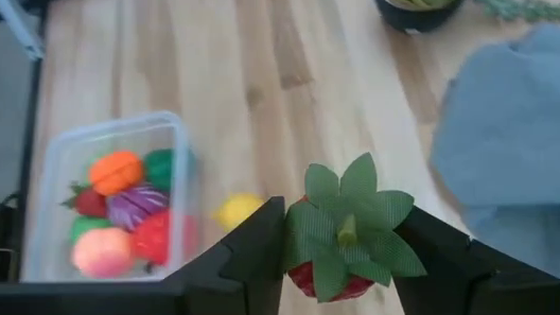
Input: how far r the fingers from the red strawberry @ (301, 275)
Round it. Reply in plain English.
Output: About 3 cm from the red strawberry @ (301, 275).
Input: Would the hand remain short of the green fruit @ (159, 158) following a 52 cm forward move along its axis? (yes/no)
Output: No.
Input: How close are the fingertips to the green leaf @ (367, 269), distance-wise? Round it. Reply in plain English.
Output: I'd put it at 3 cm.
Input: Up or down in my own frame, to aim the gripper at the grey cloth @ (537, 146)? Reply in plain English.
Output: To aim directly at the grey cloth @ (537, 146), the end effector must shift, in its own frame, down.
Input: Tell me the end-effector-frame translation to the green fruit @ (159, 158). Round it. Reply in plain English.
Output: You'd move 16 cm left, 8 cm down and 24 cm forward.
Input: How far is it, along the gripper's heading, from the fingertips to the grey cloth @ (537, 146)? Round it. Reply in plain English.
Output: The grey cloth: 16 cm.
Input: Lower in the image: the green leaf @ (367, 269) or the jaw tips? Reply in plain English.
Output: The green leaf @ (367, 269) is lower in the image.
